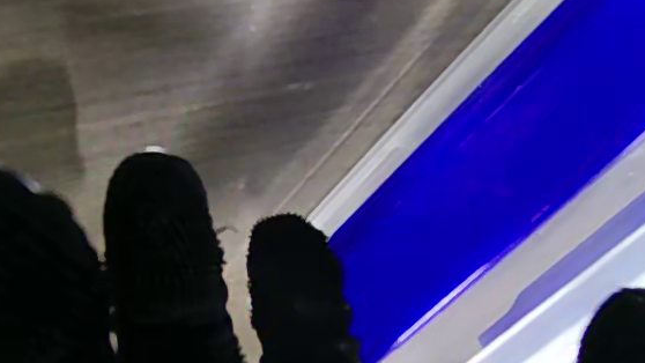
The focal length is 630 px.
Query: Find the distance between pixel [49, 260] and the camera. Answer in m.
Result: Close to 0.056 meters.
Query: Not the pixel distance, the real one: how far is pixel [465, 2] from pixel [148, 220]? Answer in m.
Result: That's roughly 0.096 meters.
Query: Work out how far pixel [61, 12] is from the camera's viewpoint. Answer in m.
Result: Approximately 0.096 meters.
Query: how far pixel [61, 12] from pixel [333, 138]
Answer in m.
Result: I get 0.078 meters.
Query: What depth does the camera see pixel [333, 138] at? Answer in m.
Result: Roughly 0.159 meters from the viewpoint.
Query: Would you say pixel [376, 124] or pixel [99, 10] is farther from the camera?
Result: The farther one is pixel [376, 124].
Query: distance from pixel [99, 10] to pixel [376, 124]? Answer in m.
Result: My estimate is 0.082 meters.
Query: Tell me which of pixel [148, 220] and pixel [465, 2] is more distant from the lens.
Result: It's pixel [465, 2].
